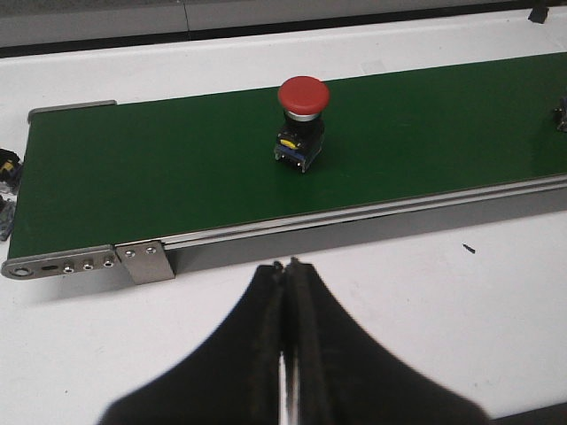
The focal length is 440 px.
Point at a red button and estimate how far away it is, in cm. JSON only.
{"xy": [302, 95], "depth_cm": 32.4}
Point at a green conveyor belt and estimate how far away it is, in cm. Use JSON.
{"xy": [148, 170], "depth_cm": 37.1}
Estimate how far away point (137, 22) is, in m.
0.542
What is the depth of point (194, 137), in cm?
39.4
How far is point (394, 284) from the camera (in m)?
0.398
